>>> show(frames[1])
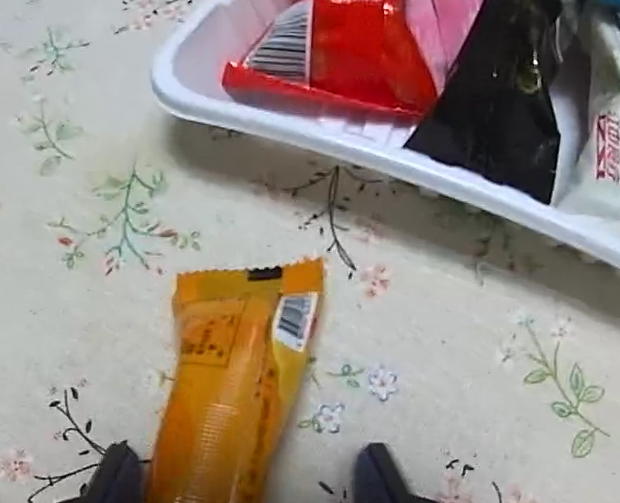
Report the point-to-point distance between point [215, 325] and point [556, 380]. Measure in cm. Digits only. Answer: 9.9
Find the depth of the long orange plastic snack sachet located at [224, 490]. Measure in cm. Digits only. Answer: 10.0
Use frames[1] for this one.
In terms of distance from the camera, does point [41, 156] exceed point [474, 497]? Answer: yes
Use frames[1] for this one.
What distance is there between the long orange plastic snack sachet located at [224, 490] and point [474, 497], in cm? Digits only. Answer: 6.6
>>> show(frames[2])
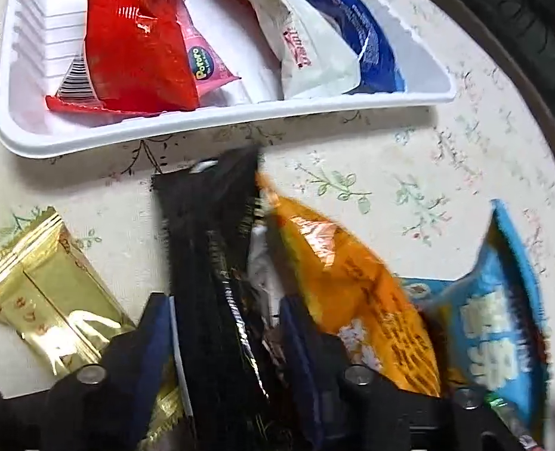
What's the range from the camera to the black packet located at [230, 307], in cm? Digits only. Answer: 11.1
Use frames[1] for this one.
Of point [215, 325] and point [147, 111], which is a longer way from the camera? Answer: point [147, 111]
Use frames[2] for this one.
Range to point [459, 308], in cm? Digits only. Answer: 10.3
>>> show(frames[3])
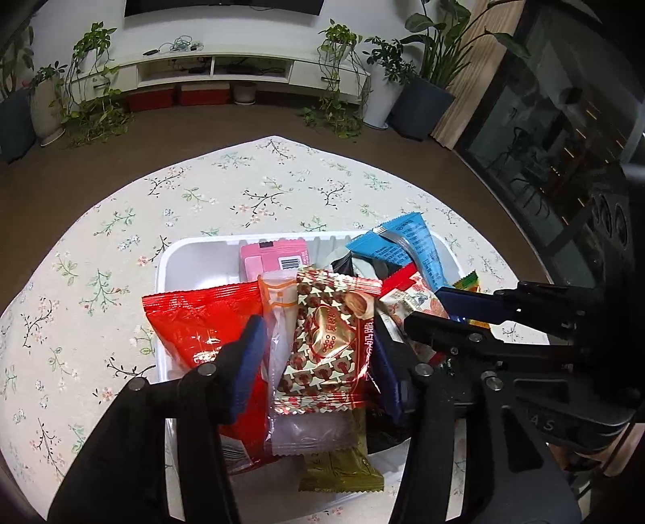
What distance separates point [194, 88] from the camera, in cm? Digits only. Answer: 121.6
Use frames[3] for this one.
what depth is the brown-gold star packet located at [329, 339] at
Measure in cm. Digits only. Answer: 10.8
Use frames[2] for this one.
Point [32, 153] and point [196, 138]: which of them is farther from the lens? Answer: point [196, 138]
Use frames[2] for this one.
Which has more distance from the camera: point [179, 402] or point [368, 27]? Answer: point [368, 27]
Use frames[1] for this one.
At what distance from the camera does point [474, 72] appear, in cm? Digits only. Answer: 14.9
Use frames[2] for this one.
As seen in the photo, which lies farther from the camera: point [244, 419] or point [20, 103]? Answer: point [20, 103]
